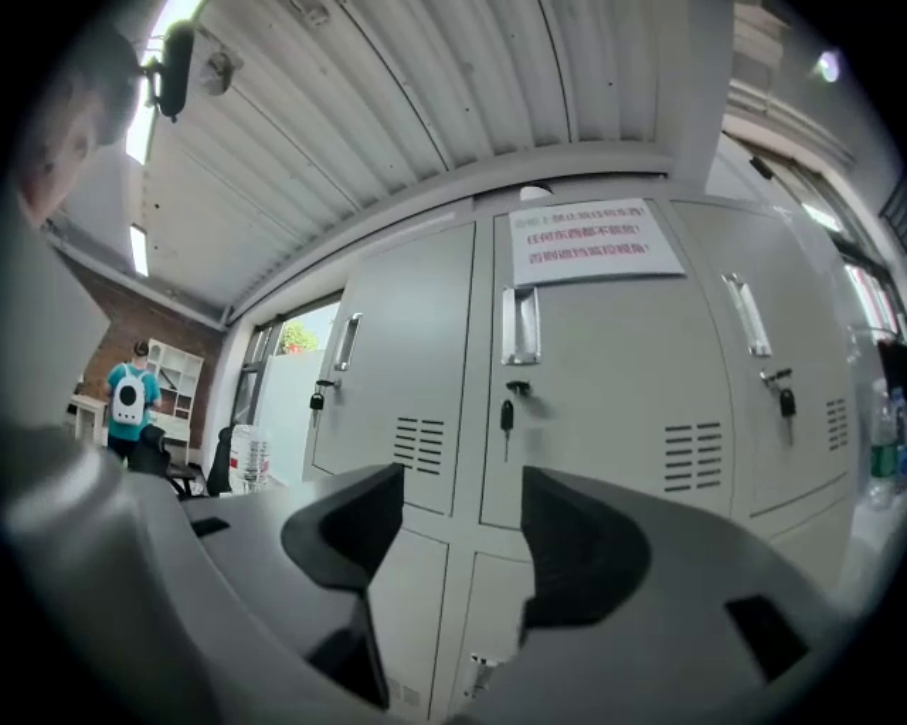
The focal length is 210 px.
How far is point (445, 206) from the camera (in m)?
1.098
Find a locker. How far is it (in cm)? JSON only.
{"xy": [394, 361], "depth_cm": 29.5}
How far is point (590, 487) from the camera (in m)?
0.062
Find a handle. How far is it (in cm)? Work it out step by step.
Pixel: (520, 343)
Opposite edges: (503, 326), (539, 326)
Size in the image = 539 - 503 = 36 px
Actual size ~ 4.0 cm
Distance = focal length * actual size / size in the image = 210 * 4.0 / 36 = 23.3 cm
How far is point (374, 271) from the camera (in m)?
0.390
